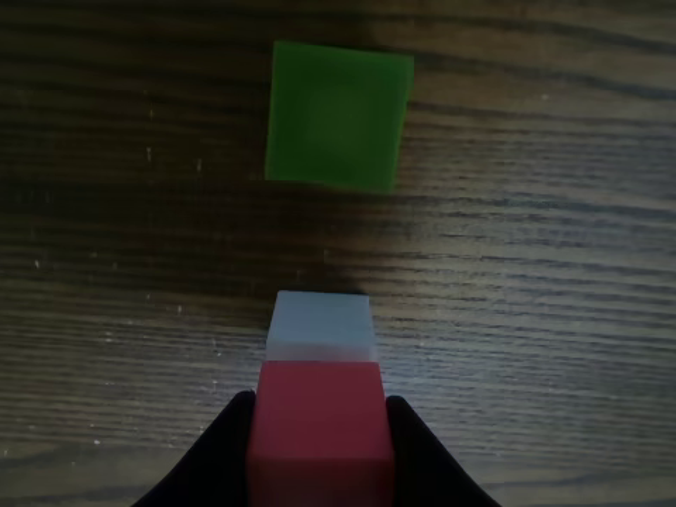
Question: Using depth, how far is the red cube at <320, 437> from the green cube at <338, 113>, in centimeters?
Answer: 6.0

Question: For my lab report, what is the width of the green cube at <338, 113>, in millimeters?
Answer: 25

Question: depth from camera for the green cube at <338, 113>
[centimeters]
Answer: 8.7

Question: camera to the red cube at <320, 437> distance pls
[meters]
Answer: 0.081

